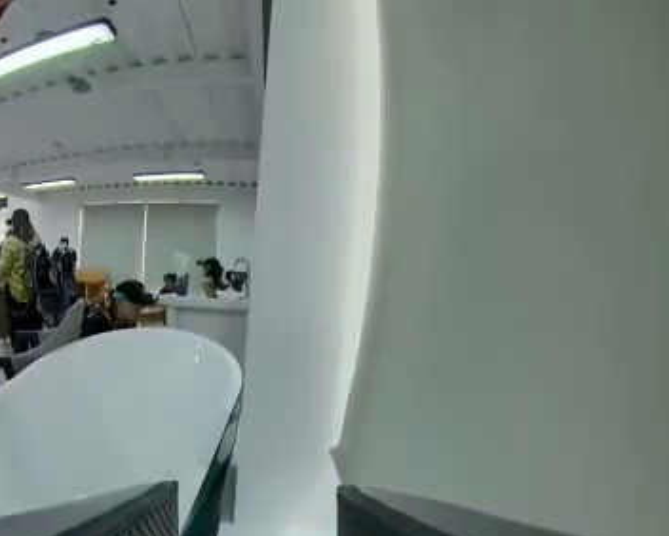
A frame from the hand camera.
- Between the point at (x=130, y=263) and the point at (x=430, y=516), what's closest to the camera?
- The point at (x=430, y=516)
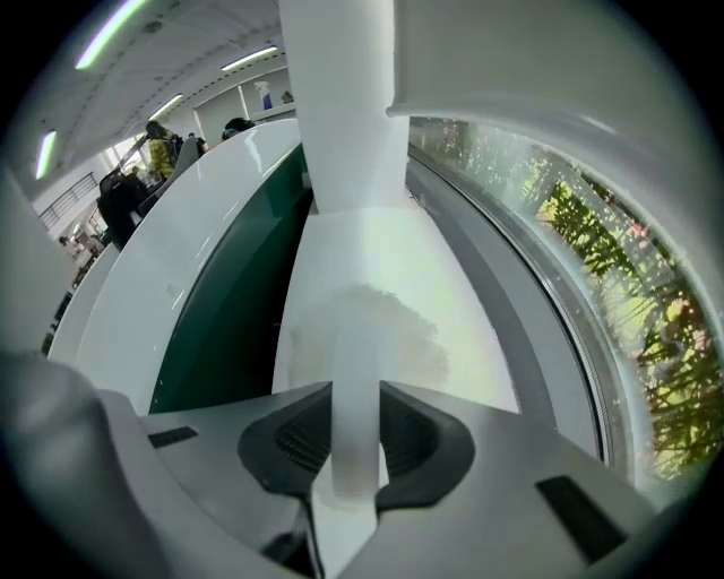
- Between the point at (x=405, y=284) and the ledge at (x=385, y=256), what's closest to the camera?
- The point at (x=405, y=284)
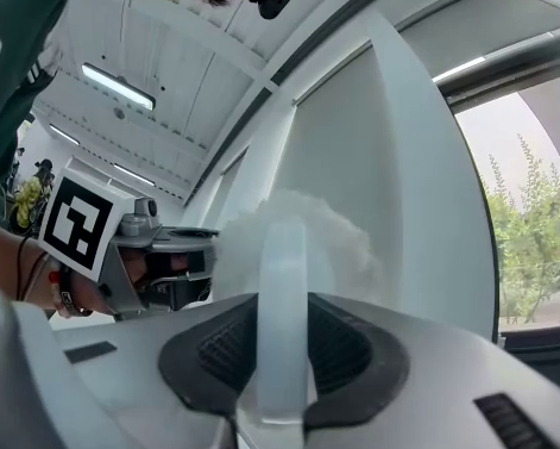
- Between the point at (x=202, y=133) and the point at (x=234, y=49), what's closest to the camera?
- The point at (x=234, y=49)
